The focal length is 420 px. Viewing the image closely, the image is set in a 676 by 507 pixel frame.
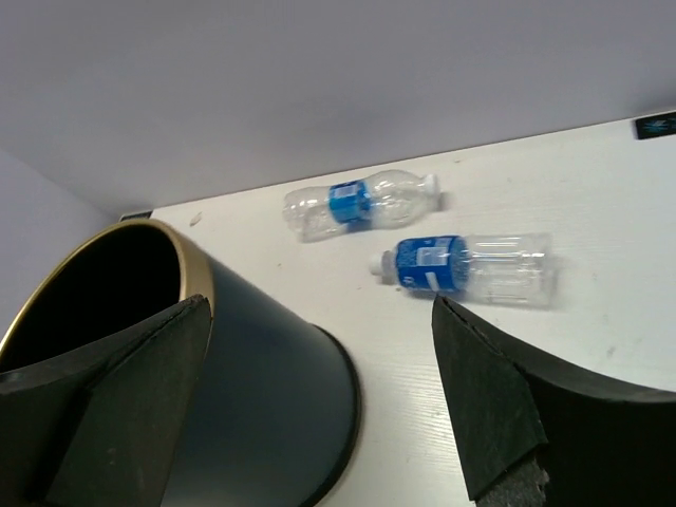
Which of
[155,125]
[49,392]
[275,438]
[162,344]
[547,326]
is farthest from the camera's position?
[155,125]

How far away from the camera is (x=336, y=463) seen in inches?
17.04

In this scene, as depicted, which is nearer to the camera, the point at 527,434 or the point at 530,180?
the point at 527,434

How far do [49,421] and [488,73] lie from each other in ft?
1.73

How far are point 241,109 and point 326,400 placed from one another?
428 mm

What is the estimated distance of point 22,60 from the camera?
0.60 meters

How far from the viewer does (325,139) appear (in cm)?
62.5

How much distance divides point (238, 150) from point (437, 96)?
0.34m

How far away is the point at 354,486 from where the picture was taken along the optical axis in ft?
1.42

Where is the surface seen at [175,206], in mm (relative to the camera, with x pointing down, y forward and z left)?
(-112, 869, 342)

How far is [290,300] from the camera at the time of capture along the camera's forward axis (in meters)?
0.60

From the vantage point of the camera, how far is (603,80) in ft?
1.51

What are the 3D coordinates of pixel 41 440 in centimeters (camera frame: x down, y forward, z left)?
(2.9, 6.6, 4.8)

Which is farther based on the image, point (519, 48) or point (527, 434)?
point (519, 48)

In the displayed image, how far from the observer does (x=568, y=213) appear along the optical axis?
18.52 inches

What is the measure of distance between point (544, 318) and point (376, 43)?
0.36m

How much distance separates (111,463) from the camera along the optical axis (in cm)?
8.6

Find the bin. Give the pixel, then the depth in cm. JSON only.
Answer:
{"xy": [242, 391], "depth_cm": 30.8}
